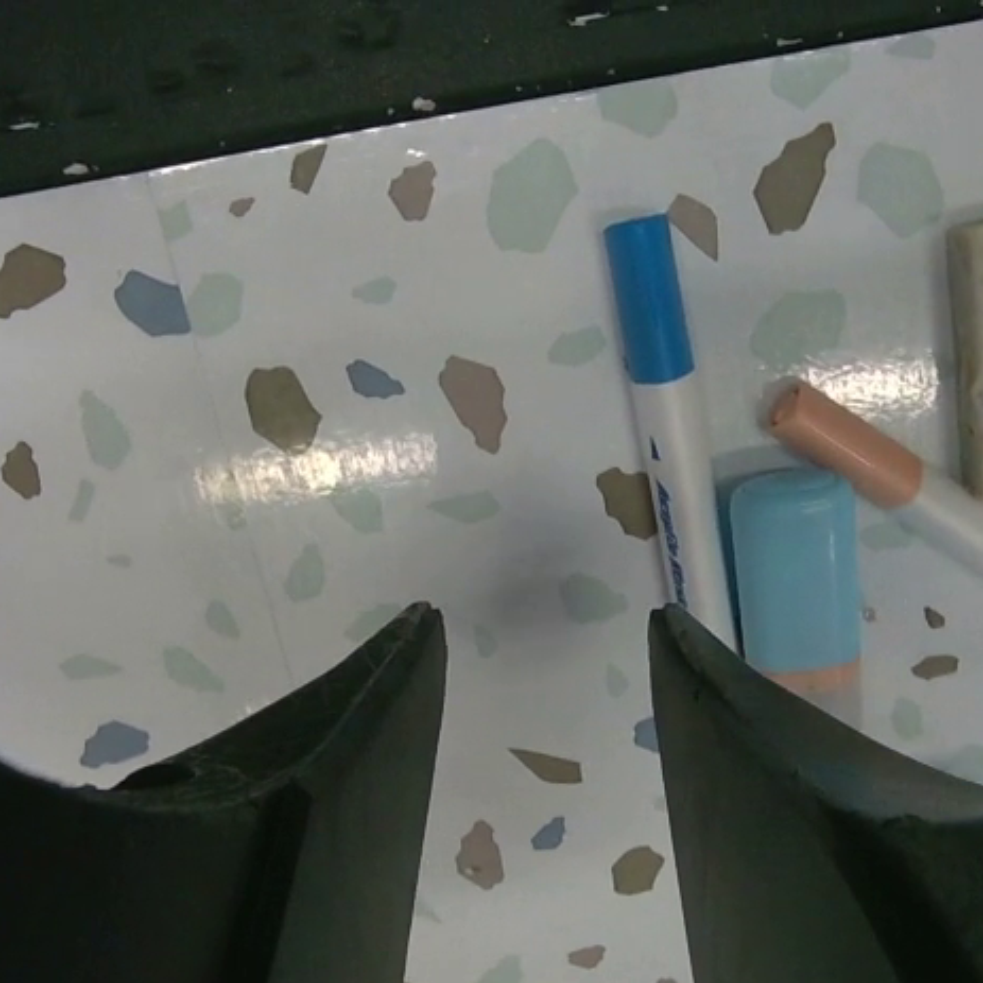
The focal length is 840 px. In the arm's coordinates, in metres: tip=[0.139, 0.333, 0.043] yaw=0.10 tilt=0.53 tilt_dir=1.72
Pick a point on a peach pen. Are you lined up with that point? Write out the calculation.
Peach pen: at (809, 423)
Where the gripper would land: (548, 550)
Gap right in the image ≈ 0.051 m
Gap up in the image ≈ 0.031 m
Image right, in the arm's axes = (cos(yaw), sin(yaw)) = (cos(0.10), sin(0.10)) = (0.995, 0.100)
Image up, in the arm's axes = (-sin(yaw), cos(yaw)) = (-0.100, 0.995)
Move = gap right × image right + gap up × image up = 0.051 × (0.995, 0.100) + 0.031 × (-0.100, 0.995) = (0.048, 0.036) m
New position = tip + move = (0.139, 0.333) + (0.048, 0.036) = (0.187, 0.369) m
Length of the move = √(0.048² + 0.036²) = 0.060 m
Lined up (within 0.02 m)? 0.060 ≥ 0.02, so no
